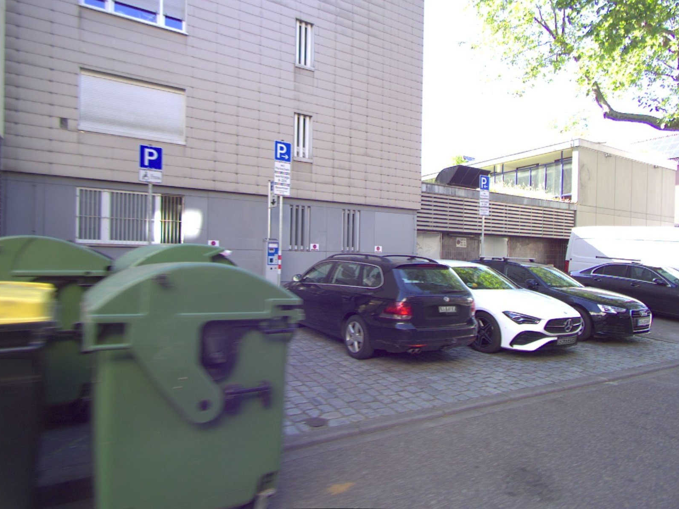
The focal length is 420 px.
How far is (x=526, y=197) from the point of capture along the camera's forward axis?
18590 millimetres

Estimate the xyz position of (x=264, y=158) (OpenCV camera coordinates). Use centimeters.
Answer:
(-222, -273, 1236)

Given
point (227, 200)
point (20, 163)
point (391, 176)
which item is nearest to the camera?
point (20, 163)

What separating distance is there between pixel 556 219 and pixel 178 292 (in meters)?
21.2

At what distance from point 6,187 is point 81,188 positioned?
1.44 m

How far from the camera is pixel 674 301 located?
10707 millimetres

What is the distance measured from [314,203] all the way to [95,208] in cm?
604

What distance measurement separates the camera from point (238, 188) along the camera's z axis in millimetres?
11941

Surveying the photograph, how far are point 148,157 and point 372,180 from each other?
26.3ft

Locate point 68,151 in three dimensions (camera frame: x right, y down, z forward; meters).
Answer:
(-6.40, -2.34, 9.88)

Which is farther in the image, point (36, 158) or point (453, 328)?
point (36, 158)

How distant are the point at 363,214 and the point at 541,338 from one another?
28.1ft

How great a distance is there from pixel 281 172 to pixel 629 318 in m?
7.44

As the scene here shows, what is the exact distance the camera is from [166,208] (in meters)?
16.0

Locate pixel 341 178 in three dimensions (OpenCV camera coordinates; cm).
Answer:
(8, -239, 1367)

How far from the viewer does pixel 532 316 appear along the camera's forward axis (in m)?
6.42

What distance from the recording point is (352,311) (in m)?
6.43

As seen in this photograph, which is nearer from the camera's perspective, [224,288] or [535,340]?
[224,288]

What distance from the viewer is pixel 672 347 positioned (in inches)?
305

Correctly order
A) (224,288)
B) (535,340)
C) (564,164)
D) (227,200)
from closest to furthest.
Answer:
1. (224,288)
2. (535,340)
3. (227,200)
4. (564,164)

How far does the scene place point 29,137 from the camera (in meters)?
9.52

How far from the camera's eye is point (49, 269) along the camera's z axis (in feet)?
10.0

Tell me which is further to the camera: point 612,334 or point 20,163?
point 20,163
